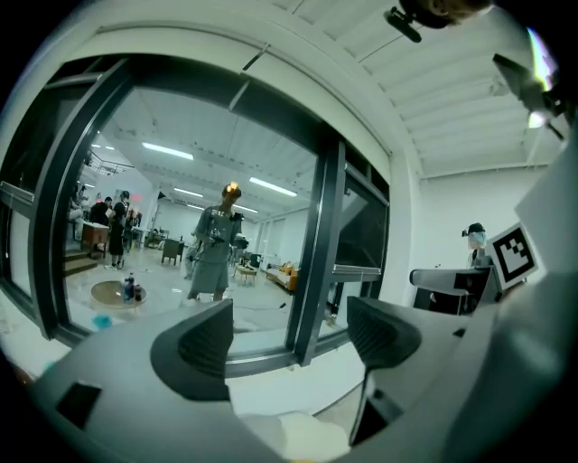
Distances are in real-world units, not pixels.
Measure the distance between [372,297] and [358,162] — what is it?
1340 millimetres

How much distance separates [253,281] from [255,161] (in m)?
3.148

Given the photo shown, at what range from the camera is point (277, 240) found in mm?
5061

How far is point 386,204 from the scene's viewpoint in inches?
48.34

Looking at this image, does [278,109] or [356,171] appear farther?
[356,171]

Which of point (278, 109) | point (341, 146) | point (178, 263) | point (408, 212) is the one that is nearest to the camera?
point (278, 109)

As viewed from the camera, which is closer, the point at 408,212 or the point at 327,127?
the point at 327,127

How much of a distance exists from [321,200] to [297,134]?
1.837ft

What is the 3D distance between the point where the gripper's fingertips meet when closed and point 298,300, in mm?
866

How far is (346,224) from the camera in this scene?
3.065ft

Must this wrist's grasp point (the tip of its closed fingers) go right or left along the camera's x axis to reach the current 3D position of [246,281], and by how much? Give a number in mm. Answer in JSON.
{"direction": "left", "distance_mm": 1217}

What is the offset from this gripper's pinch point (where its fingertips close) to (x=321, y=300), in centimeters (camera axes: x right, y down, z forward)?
(19.0, 34.3, 63.3)

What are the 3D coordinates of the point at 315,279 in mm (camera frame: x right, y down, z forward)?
(172, 284, 799)

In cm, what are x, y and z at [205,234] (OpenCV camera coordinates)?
(-86.2, 0.9, 129.7)

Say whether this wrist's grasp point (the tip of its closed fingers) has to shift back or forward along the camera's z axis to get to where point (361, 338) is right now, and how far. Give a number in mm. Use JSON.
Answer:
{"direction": "back", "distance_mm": 46}

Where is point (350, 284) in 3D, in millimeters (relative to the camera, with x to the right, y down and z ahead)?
(730, 586, 1430)

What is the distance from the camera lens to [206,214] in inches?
51.28

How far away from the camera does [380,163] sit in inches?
43.94

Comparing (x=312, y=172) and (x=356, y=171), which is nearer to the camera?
(x=356, y=171)

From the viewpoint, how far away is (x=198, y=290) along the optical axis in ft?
4.120

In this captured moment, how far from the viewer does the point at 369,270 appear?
3.564 ft

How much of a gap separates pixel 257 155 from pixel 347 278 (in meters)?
2.556

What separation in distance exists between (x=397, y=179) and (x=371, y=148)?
19.51 inches

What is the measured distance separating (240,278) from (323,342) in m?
3.407

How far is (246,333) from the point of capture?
94.3 centimetres

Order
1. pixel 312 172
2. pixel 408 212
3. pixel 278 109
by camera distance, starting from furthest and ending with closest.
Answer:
pixel 312 172 → pixel 408 212 → pixel 278 109

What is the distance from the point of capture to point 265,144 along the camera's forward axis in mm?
2022
